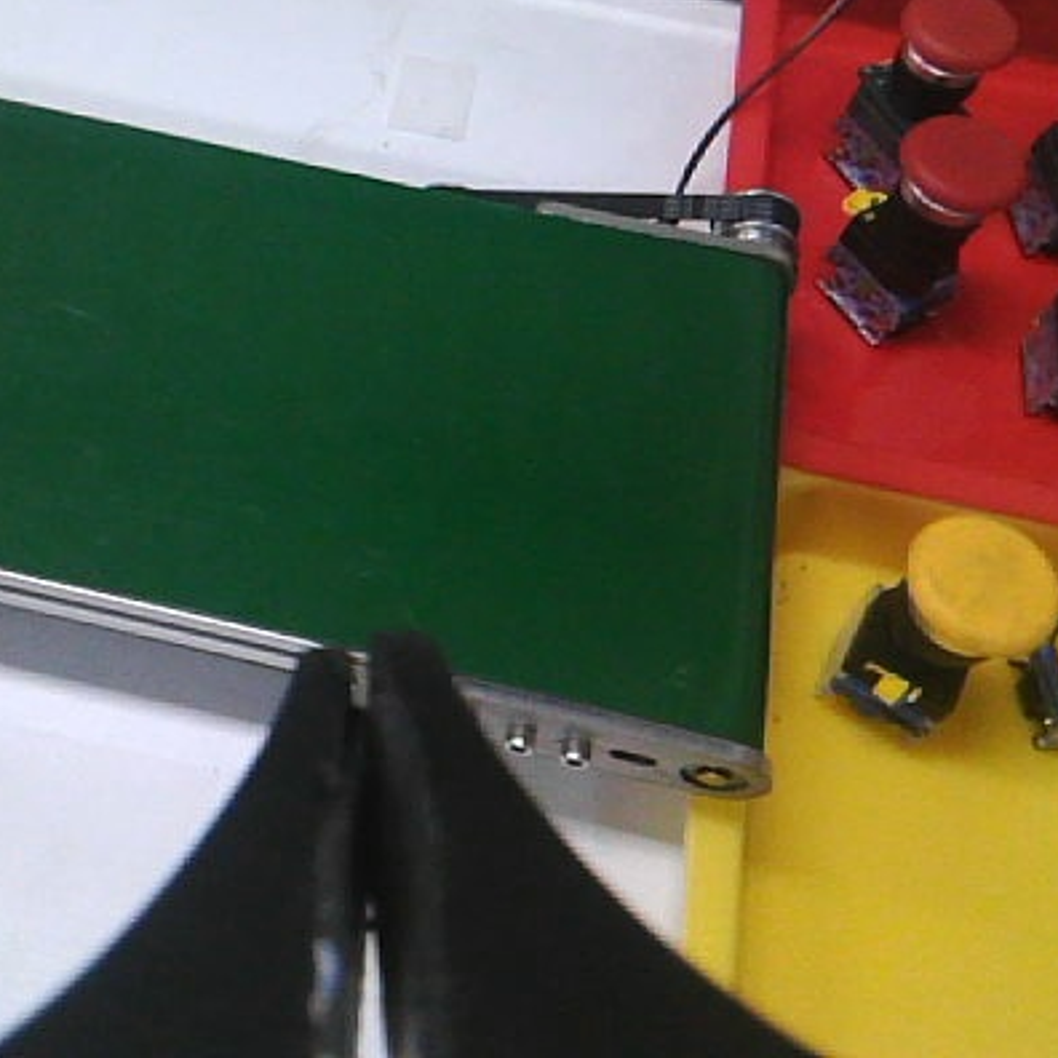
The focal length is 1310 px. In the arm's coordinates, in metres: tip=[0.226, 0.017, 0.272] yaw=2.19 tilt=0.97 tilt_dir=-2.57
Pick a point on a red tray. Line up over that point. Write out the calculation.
Red tray: pixel (915, 415)
Spot straight below the gripper: below the image
Offset right in the image ~ 0.197 m
Offset up in the image ~ 0.204 m
Image right, in the arm's axes = (cos(yaw), sin(yaw)) = (cos(2.19), sin(2.19)) = (-0.580, 0.814)
Image up, in the arm's axes = (-sin(yaw), cos(yaw)) = (-0.814, -0.580)
Move = offset right * image right + offset up * image up = 0.197 * (-0.580, 0.814) + 0.204 * (-0.814, -0.580) = (-0.280, 0.042) m
Target = tip + move = (0.226, 0.017) + (-0.280, 0.042) = (-0.054, 0.059) m
Distance to move = sqrt((-0.280)**2 + 0.042**2) = 0.283 m
Already lined up (within 0.02 m)? 0.283 >= 0.02, so no
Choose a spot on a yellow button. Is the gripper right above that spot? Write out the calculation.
Yellow button: pixel (981, 583)
Spot straight below the gripper: below the image
Offset right in the image ~ 0.160 m
Offset up in the image ~ 0.106 m
Image right, in the arm's axes = (cos(yaw), sin(yaw)) = (cos(2.19), sin(2.19)) = (-0.580, 0.814)
Image up, in the arm's axes = (-sin(yaw), cos(yaw)) = (-0.814, -0.580)
Move = offset right * image right + offset up * image up = 0.160 * (-0.580, 0.814) + 0.106 * (-0.814, -0.580) = (-0.179, 0.069) m
Target = tip + move = (0.226, 0.017) + (-0.179, 0.069) = (0.047, 0.086) m
Distance to move = sqrt((-0.179)**2 + 0.069**2) = 0.192 m
Lined up (within 0.02 m)? 0.192 >= 0.02, so no
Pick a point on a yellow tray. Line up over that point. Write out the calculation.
Yellow tray: pixel (968, 891)
Spot straight below the gripper: below the image
Offset right in the image ~ 0.175 m
Offset up in the image ~ 0.052 m
Image right, in the arm's axes = (cos(yaw), sin(yaw)) = (cos(2.19), sin(2.19)) = (-0.580, 0.814)
Image up, in the arm's axes = (-sin(yaw), cos(yaw)) = (-0.814, -0.580)
Move = offset right * image right + offset up * image up = 0.175 * (-0.580, 0.814) + 0.052 * (-0.814, -0.580) = (-0.144, 0.112) m
Target = tip + move = (0.226, 0.017) + (-0.144, 0.112) = (0.082, 0.129) m
Distance to move = sqrt((-0.144)**2 + 0.112**2) = 0.182 m
Already lined up (within 0.02 m)? 0.182 >= 0.02, so no
